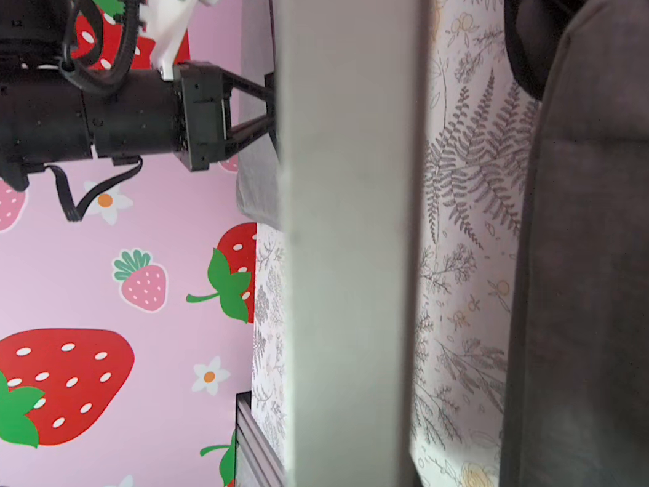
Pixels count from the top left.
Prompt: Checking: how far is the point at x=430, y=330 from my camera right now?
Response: Its depth is about 29.7 cm.

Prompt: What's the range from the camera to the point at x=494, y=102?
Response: About 24.5 cm from the camera.

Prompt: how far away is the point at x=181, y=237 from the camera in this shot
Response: 67.5 cm.

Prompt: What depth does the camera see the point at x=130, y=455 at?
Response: 68.5 cm from the camera.

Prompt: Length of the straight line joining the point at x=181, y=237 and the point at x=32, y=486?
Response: Best guess: 39.2 cm.

